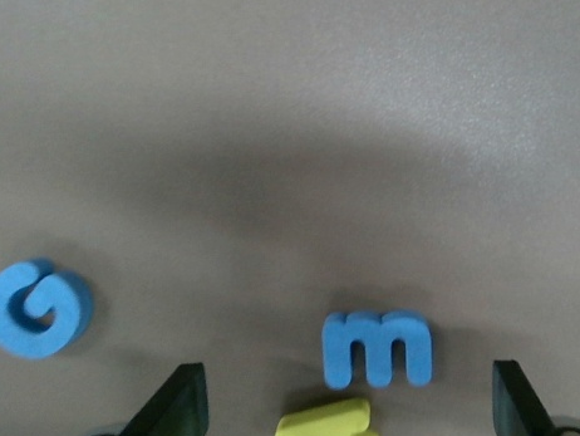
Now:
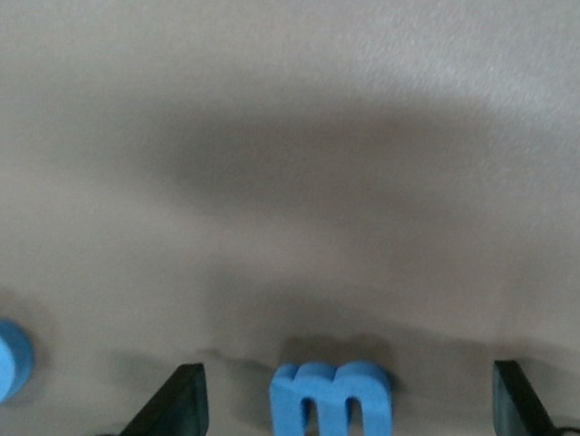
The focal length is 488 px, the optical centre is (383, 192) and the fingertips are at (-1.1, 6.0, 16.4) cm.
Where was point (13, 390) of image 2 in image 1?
[74, 336]
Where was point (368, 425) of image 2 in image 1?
[411, 365]
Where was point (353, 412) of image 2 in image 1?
[398, 353]
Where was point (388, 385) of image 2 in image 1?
[430, 329]
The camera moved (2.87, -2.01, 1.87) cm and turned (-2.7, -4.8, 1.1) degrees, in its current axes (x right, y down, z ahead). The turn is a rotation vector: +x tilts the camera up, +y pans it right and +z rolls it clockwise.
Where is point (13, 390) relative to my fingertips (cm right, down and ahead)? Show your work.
Match in image 1: (74, 336)
Lens distortion: small
With the camera's turn undone = (74, 336) rotated by (2.7, 4.8, -1.1) degrees = (134, 310)
Shift in x = 134 − 13 = 121 px
Pixels from centre = 134 − 383 = -249 px
Depth = (focal length × move right − pixels from centre × move ahead) ÷ shift = (488 × 2.87 − (-249) × 1.87) ÷ 121 = (1400.56 − (-465.63)) ÷ 121 = 1866.19 ÷ 121 = 15.4 cm
Right of the camera = (x − centre x) × depth ÷ focal length = (13 − 383) × 15.4 ÷ 488 = -11.7 cm
Down from the camera = (y − centre y) × depth ÷ focal length = (390 − 192) × 15.4 ÷ 488 = 6.2 cm
Offset = (right, down, depth) − fingertips = (-11.7, 6.2, 15.4) − (-1.1, 6.0, 16.4) = (-10.6, 0.2, -1.0) cm
Between the fingers? no
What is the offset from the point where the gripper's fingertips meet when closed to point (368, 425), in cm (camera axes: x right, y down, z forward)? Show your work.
Match in image 1: (411, 365)
Lens distortion: small
With the camera's turn undone = (411, 365) rotated by (2.7, 4.8, -1.1) degrees = (455, 340)
Shift in x = 455 − 368 = 87 px
Pixels from centre = 455 − 383 = 72 px
Depth = (focal length × move right − pixels from centre × move ahead) ÷ shift = (488 × 2.87 − 72 × 1.87) ÷ 87 = (1400.56 − 134.64) ÷ 87 = 1265.92 ÷ 87 = 14.6 cm
Right of the camera = (x − centre x) × depth ÷ focal length = (368 − 383) × 14.6 ÷ 488 = -0.4 cm
Down from the camera = (y − centre y) × depth ÷ focal length = (425 − 192) × 14.6 ÷ 488 = 7.0 cm
Offset = (right, down, depth) − fingertips = (-0.4, 7.0, 14.6) − (-1.1, 6.0, 16.4) = (0.7, 1.0, -1.8) cm
Between the fingers? yes
